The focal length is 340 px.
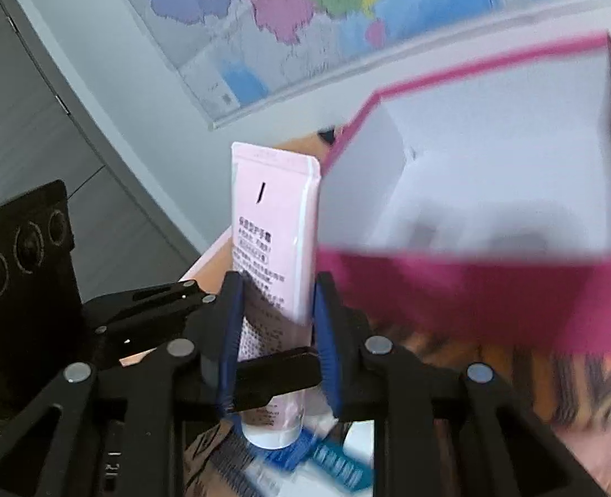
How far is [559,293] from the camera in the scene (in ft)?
0.430

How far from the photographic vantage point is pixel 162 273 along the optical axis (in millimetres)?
1431

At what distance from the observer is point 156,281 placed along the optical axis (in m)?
1.410

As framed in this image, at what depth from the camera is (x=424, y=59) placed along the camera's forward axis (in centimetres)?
35.0

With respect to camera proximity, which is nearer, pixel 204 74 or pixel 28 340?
pixel 28 340

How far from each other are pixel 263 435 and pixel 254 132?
0.629m

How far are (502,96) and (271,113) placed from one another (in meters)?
0.423

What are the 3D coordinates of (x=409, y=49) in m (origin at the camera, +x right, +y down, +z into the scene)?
(0.132, -0.234, 0.351)

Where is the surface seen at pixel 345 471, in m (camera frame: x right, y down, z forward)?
(0.028, 0.146, 0.187)

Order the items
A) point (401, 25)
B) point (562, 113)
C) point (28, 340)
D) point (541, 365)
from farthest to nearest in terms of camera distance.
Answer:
point (401, 25), point (562, 113), point (541, 365), point (28, 340)

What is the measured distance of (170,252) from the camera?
1454 millimetres

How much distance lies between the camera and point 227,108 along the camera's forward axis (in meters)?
0.665

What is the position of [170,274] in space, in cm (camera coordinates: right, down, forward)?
(-60.3, 12.9, 145.7)

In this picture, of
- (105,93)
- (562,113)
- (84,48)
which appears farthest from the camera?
(105,93)

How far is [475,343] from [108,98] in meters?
1.324

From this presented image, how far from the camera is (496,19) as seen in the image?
257mm

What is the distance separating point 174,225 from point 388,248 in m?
1.303

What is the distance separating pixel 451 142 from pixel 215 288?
0.369 m

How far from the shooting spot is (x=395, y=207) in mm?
381

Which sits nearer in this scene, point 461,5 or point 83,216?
point 461,5

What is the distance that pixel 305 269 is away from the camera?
108 mm

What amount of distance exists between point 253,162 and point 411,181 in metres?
0.322

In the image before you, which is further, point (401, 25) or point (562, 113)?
point (401, 25)
